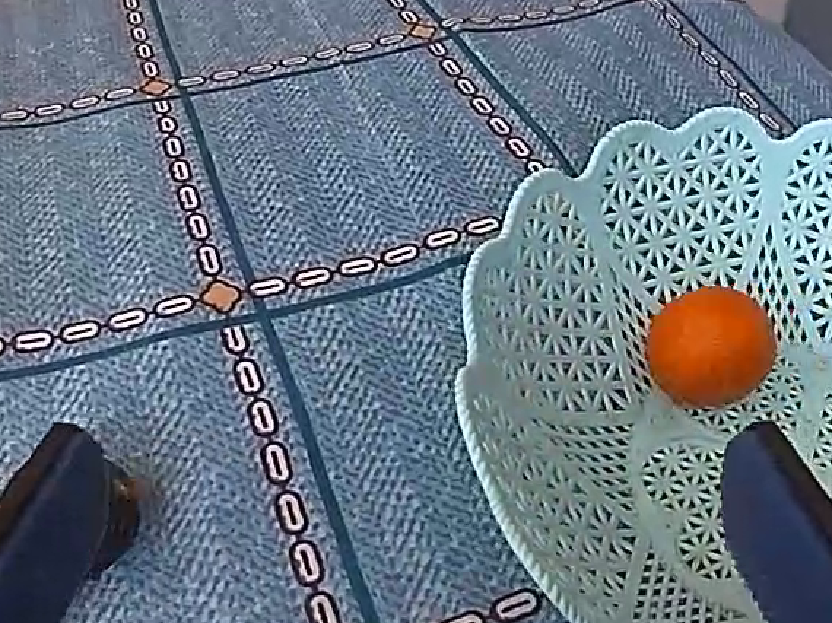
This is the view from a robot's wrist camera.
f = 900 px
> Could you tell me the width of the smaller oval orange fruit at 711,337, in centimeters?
3.8 cm
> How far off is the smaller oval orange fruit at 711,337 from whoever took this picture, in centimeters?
25.0 cm
